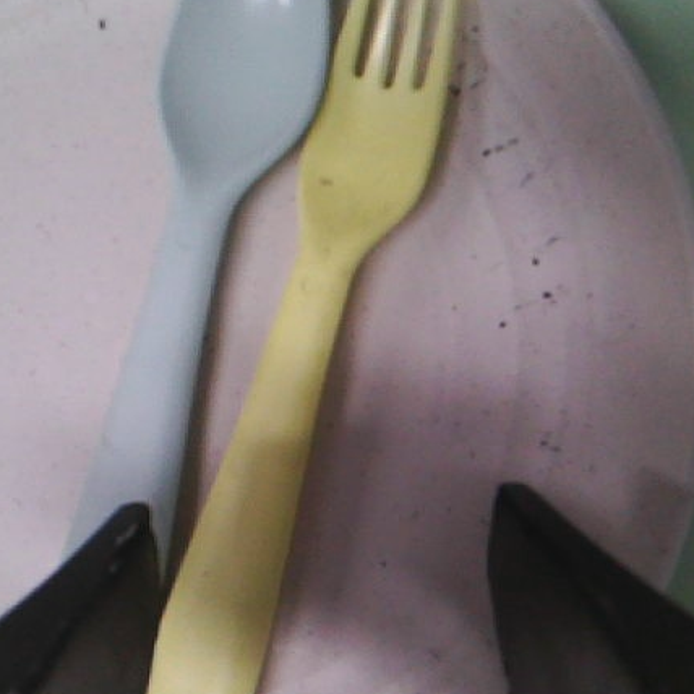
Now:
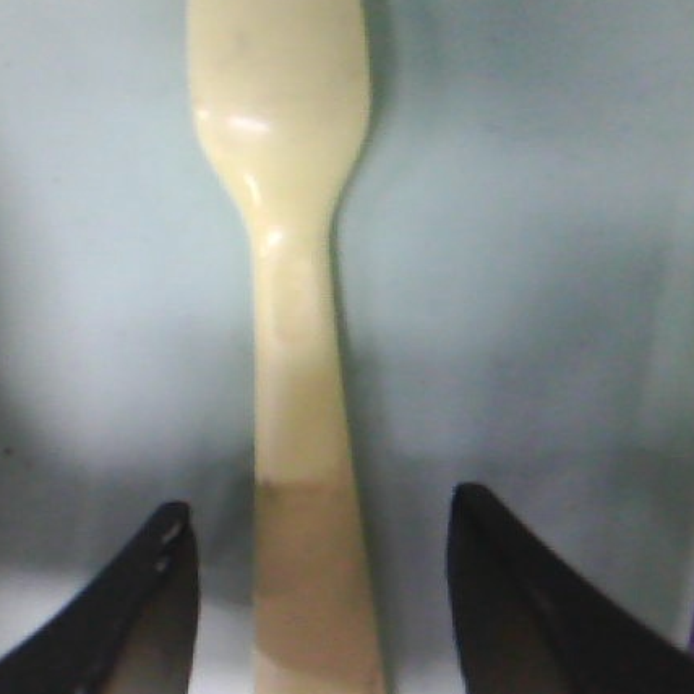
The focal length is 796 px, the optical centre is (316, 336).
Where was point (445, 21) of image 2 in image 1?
out of view
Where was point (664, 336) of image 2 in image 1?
out of view
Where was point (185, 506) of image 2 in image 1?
on the gripper
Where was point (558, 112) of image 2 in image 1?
out of view
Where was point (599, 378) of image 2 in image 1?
out of view
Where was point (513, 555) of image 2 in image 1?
on the gripper
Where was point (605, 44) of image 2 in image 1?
out of view
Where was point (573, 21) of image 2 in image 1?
out of view
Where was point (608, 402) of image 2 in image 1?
out of view
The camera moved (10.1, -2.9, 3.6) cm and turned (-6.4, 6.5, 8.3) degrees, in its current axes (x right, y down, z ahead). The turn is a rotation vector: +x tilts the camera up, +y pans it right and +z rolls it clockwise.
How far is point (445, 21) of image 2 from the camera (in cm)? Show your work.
Same point in image 1: out of view, so can't triangulate
Depth ~ 12.3 cm
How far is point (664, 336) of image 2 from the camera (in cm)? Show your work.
Same point in image 1: out of view, so can't triangulate
Depth ~ 12.7 cm
